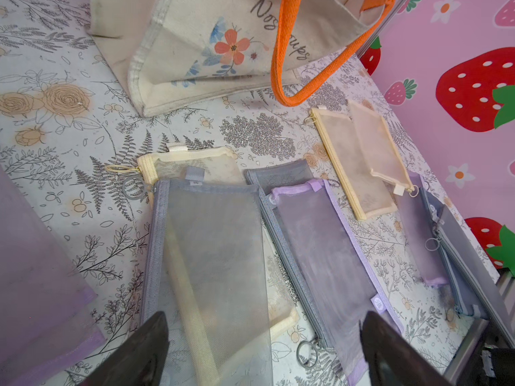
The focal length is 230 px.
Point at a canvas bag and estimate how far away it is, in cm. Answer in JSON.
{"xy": [194, 41], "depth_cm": 24.3}
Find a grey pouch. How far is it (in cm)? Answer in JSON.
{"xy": [293, 173], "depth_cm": 36.6}
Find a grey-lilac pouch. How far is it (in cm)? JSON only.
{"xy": [347, 292], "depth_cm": 30.4}
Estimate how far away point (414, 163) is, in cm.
56.7
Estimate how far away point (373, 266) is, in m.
0.36
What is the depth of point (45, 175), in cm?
21.5
